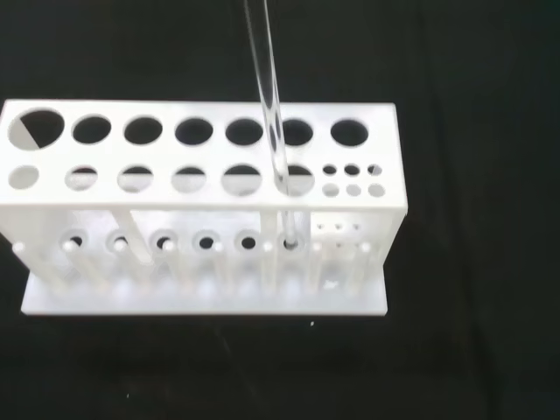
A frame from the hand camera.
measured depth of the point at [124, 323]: 13 inches
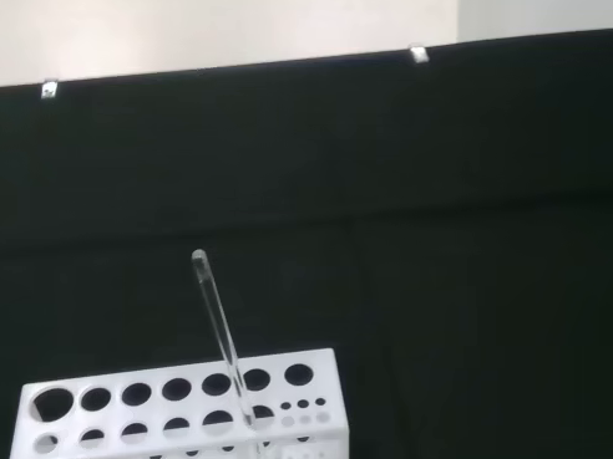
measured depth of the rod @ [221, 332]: 18 inches
